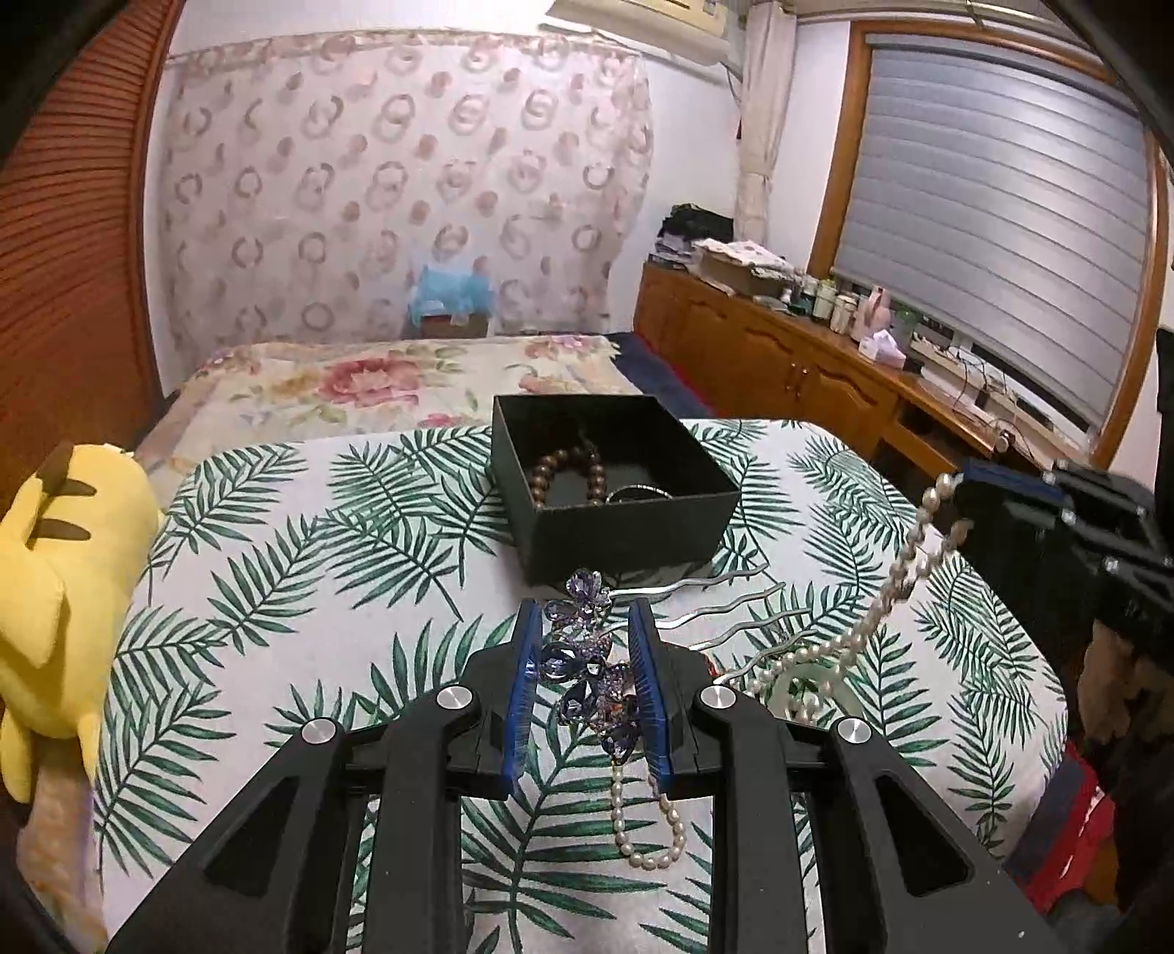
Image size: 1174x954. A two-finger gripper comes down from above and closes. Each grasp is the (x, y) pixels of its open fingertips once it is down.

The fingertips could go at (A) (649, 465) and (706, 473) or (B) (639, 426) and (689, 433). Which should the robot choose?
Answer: A

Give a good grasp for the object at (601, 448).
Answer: [[563, 499], [619, 478]]

